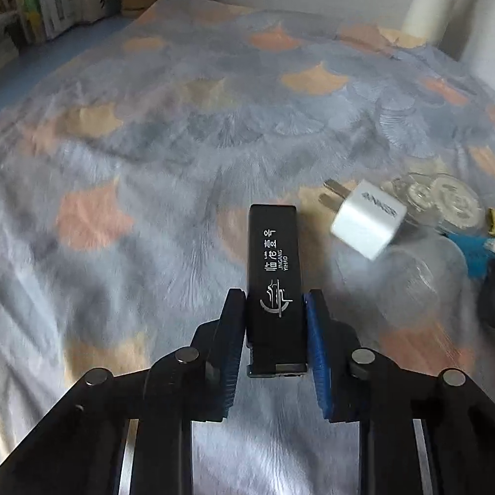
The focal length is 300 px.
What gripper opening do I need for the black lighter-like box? 2.2 cm
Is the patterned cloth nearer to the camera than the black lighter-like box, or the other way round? the black lighter-like box
